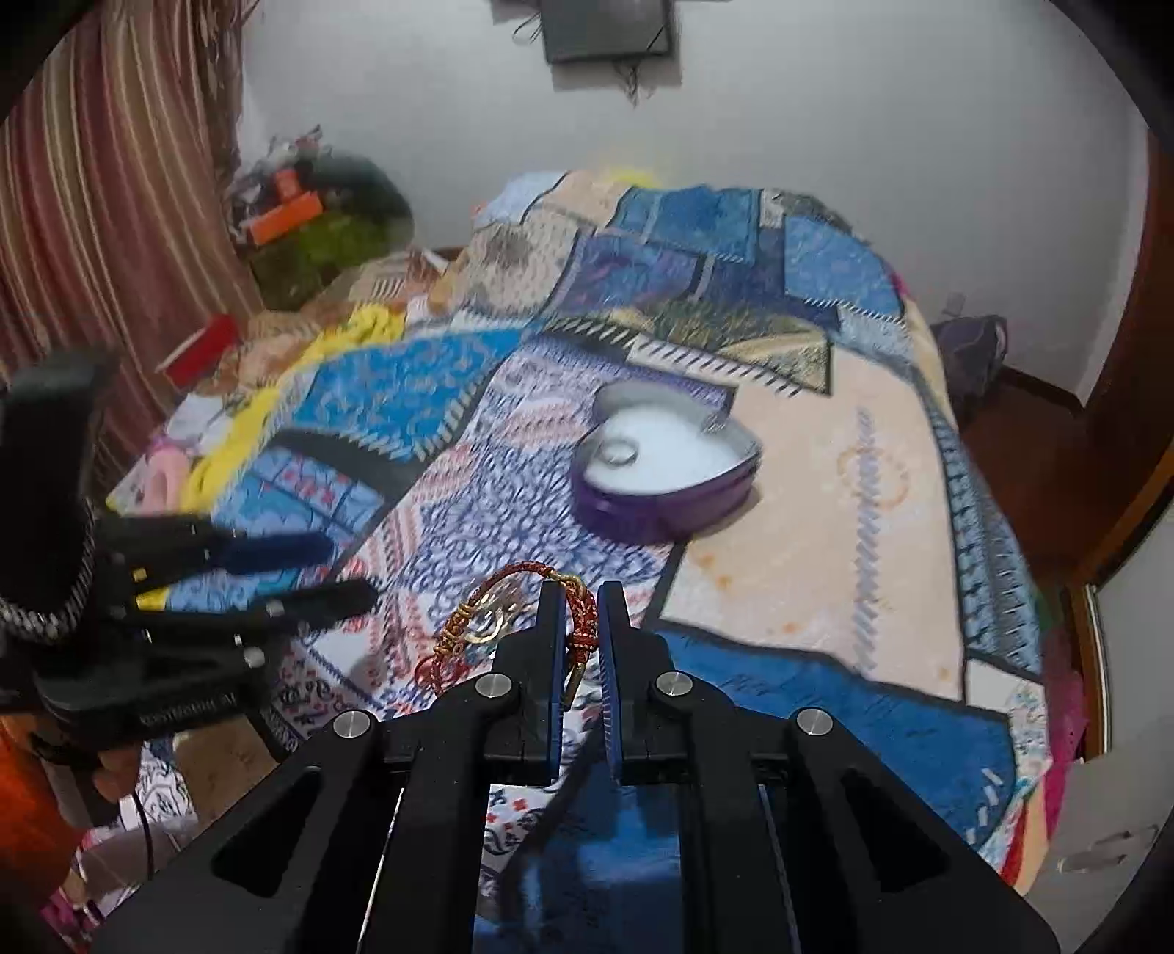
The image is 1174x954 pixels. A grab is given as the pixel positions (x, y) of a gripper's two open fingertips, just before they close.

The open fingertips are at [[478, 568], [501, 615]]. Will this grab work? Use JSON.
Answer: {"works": true}

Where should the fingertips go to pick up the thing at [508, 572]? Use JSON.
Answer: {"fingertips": [[486, 561], [517, 611]]}

